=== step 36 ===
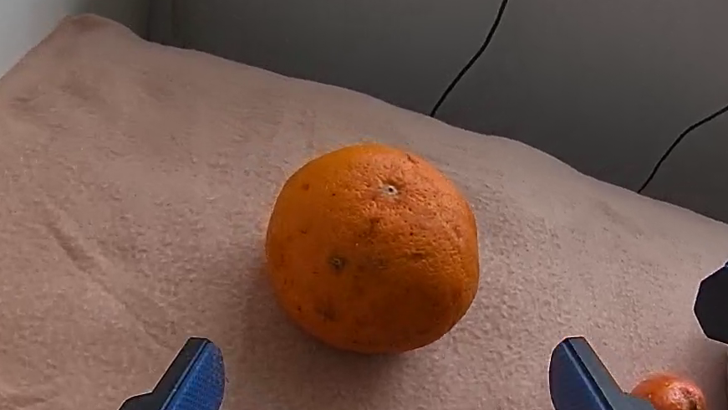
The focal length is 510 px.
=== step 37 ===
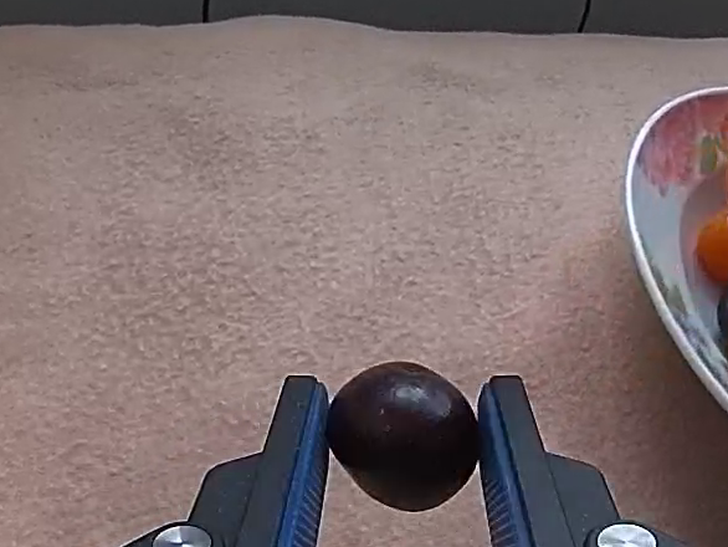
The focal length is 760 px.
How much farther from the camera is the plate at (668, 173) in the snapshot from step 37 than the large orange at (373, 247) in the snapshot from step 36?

0.085 metres

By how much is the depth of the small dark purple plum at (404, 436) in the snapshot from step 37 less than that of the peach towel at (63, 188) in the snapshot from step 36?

0.063 metres

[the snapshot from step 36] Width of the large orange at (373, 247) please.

0.069 metres

